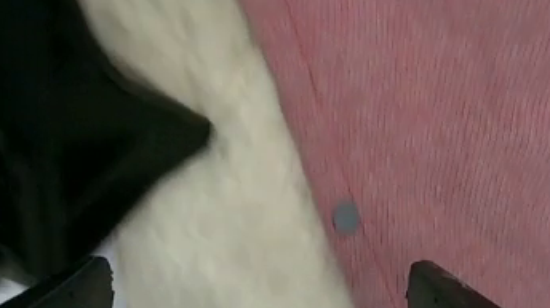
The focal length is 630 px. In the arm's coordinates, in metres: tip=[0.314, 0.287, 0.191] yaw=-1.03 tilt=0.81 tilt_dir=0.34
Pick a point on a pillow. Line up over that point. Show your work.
Pillow: pixel (221, 296)
Where the gripper would land: (213, 227)
Error right in the image ≈ 0.004 m
Error up in the image ≈ -0.027 m
Image right, in the arm's axes = (cos(yaw), sin(yaw)) = (cos(-1.03), sin(-1.03)) = (0.515, -0.857)
Image up, in the arm's axes = (-sin(yaw), cos(yaw)) = (0.857, 0.515)
Move = error right * image right + error up * image up = 0.004 * (0.515, -0.857) + (-0.027) * (0.857, 0.515) = (-0.021, -0.017) m
New position = tip + move = (0.314, 0.287) + (-0.021, -0.017) = (0.293, 0.270) m
Distance to move = sqrt((-0.021)^2 + (-0.017)^2) = 0.027 m
Lined up already (within 0.02 m)? 0.027 >= 0.02, so no
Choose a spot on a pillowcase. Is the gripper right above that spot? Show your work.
Pillowcase: pixel (475, 55)
Where the gripper would land: (213, 227)
Error right in the image ≈ 0.099 m
Error up in the image ≈ 0.064 m
Image right, in the arm's axes = (cos(yaw), sin(yaw)) = (cos(-1.03), sin(-1.03)) = (0.515, -0.857)
Image up, in the arm's axes = (-sin(yaw), cos(yaw)) = (0.857, 0.515)
Move = error right * image right + error up * image up = 0.099 * (0.515, -0.857) + 0.064 * (0.857, 0.515) = (0.106, -0.052) m
New position = tip + move = (0.314, 0.287) + (0.106, -0.052) = (0.420, 0.235) m
Distance to move = sqrt(0.106^2 + (-0.052)^2) = 0.118 m
Lined up (within 0.02 m)? 0.118 >= 0.02, so no
